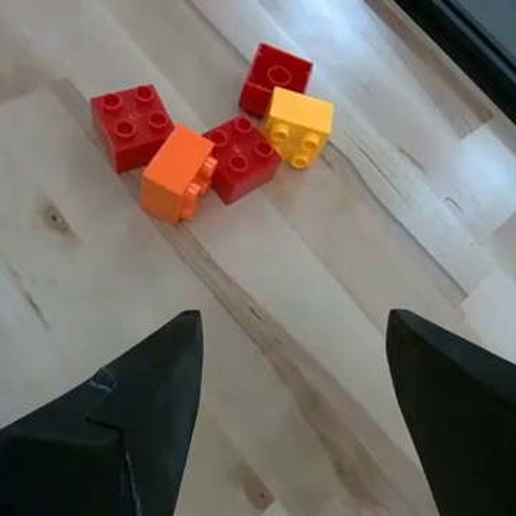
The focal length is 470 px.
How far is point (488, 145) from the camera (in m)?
0.298
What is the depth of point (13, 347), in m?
0.188
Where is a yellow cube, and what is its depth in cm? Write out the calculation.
Position in the image: (300, 115)
Edges: (287, 159), (306, 96)
Apparent size = sqrt((306 - 287)^2 + (159 - 96)^2) = 66 px
True size ≈ 3.3 cm
Depth = focal length * true size / apparent size = 470 * 3.3 / 66 = 23.5 cm
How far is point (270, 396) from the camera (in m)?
0.206
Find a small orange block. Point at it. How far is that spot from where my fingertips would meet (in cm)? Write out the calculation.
Where the fingertips would meet: at (307, 333), depth ≈ 10.9 cm
Small orange block: at (182, 165), depth ≈ 20.3 cm
Ahead = object depth - fingertip depth = 20.3 - 10.9 = 9.4 cm
Right of the fingertips ≈ -4.5 cm
Down from the fingertips ≈ -5.7 cm
Distance = sqrt(ahead^2 + right^2 + down^2) = sqrt(9.4^2 + (-4.5)^2 + (-5.7)^2) = 11.9 cm
